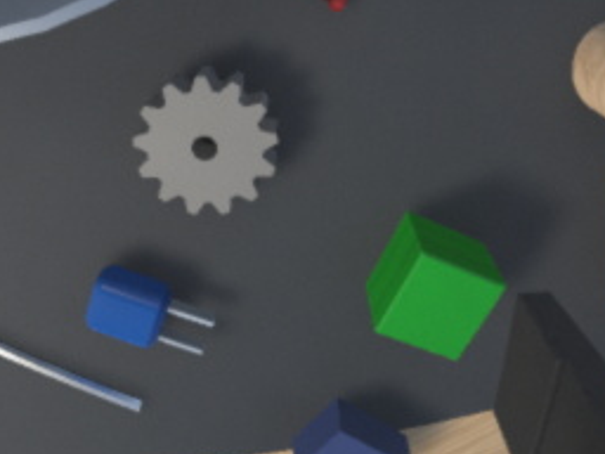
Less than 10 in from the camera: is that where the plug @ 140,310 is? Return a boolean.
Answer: true
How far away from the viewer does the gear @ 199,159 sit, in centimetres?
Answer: 19
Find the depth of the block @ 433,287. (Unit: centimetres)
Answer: 19
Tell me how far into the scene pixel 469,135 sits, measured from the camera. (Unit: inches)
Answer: 8
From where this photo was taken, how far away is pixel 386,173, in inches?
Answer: 8
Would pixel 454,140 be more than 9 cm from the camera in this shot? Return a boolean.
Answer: true
